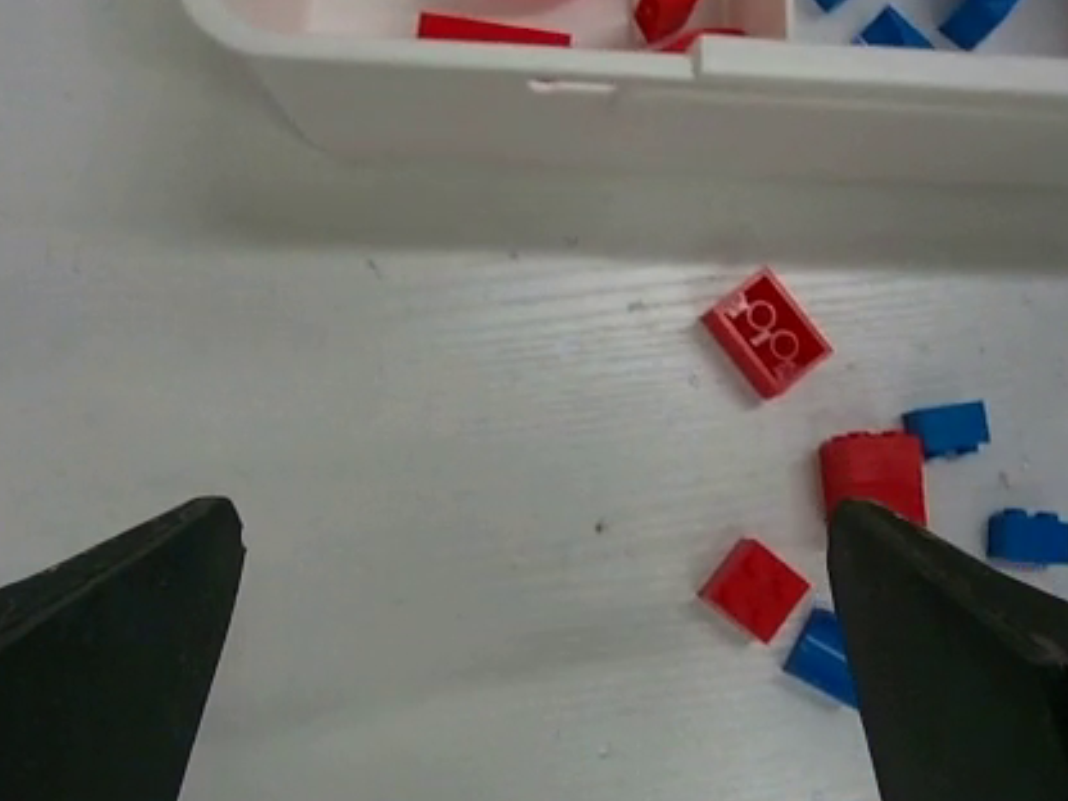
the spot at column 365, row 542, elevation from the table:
0.0 in.
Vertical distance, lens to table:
8.4 in.
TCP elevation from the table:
2.5 in.
